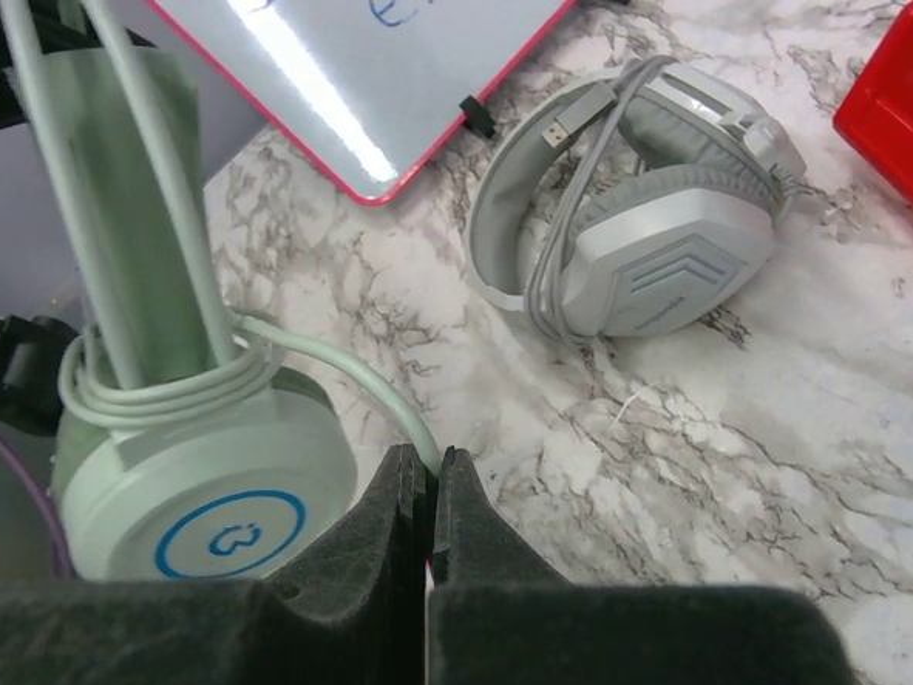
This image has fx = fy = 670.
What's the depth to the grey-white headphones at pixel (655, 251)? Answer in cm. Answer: ~33.4 cm
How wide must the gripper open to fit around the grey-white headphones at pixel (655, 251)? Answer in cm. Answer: ~16.4 cm
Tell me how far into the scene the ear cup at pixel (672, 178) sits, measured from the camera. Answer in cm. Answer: ~33.4 cm
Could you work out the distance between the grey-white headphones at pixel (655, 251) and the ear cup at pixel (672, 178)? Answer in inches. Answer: ~1.5 in
